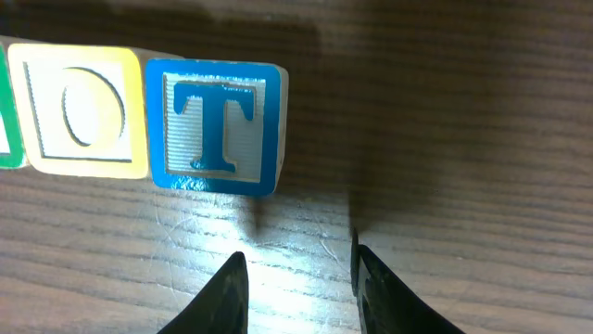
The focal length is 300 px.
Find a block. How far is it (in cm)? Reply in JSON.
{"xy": [215, 100], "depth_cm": 6.6}
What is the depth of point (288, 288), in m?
0.11
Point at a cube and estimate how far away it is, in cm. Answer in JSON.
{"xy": [13, 159], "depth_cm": 7.2}
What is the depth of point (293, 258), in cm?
11.1
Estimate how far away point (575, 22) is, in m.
0.09
